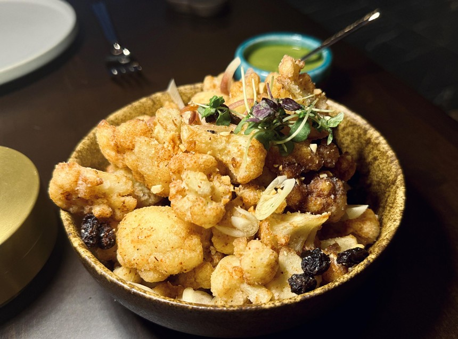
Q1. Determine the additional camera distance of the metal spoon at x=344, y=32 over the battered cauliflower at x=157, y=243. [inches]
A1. 5.3 inches

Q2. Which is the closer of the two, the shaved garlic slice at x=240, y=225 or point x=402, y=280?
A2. The shaved garlic slice at x=240, y=225

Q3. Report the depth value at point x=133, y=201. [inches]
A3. 12.3 inches

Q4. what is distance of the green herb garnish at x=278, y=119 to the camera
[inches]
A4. 11.8 inches

